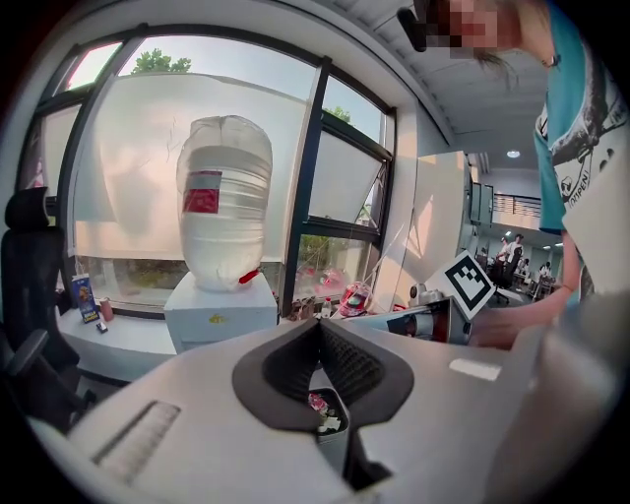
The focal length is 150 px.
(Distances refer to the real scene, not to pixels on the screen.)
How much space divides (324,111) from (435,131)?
1170 millimetres

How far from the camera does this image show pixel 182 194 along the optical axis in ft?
0.947

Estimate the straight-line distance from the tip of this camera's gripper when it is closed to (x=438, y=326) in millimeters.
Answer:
129

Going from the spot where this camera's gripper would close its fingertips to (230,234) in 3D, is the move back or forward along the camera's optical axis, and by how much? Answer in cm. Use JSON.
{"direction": "forward", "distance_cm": 21.7}

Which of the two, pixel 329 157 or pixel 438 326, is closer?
pixel 438 326

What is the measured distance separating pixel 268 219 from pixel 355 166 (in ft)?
2.915

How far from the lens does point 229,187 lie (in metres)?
0.300

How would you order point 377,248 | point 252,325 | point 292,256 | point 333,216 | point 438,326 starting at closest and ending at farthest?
point 438,326, point 252,325, point 292,256, point 333,216, point 377,248

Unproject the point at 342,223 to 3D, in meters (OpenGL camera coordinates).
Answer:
(0.200, 0.206, -1.144)

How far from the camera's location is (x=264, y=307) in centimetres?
36.7

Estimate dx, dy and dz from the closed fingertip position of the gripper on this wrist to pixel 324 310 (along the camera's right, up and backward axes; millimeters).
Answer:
(46, -367, -878)

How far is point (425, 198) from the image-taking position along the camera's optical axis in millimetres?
1042

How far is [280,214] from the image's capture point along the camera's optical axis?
96.2 cm

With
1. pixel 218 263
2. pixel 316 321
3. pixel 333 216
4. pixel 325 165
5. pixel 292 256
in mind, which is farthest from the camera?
pixel 333 216

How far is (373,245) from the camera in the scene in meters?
1.479

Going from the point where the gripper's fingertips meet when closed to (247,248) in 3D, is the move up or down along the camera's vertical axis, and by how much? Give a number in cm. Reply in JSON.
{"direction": "up", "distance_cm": 5.8}

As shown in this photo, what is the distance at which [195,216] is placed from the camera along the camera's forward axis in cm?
28.5

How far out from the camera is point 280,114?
78.8 cm

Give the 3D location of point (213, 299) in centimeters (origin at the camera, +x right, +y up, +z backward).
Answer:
(-26.8, -12.9, -33.0)

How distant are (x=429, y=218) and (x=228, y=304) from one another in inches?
54.60

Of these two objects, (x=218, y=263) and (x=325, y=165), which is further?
(x=325, y=165)

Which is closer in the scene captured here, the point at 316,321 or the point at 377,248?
the point at 316,321

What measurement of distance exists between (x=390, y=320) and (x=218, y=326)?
0.387 meters

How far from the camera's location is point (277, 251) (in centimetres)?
100.6

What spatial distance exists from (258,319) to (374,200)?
4.887 feet

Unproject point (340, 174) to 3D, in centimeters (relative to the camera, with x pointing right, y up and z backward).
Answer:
(19.2, 61.7, -112.9)

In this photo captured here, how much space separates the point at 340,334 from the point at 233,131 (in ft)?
1.433
